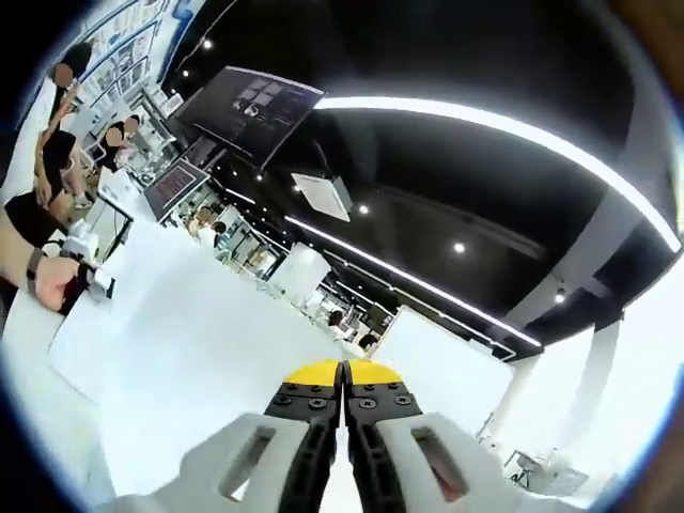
### Looking from the camera, how much further away is pixel (x=305, y=266) than pixel (x=486, y=292) (meters)? Just the number.
4.05

### What's the depth to pixel (x=271, y=259) (meters)? Just the number.
8.19

### At what distance from the camera does pixel (x=302, y=110) appear (meters)? Just the number.
0.62

### Is pixel (x=516, y=144) nearer the camera than pixel (x=454, y=361) is?
no

### From this vantage point, how far off is pixel (x=302, y=131) (meters)? Just the number.
2.95

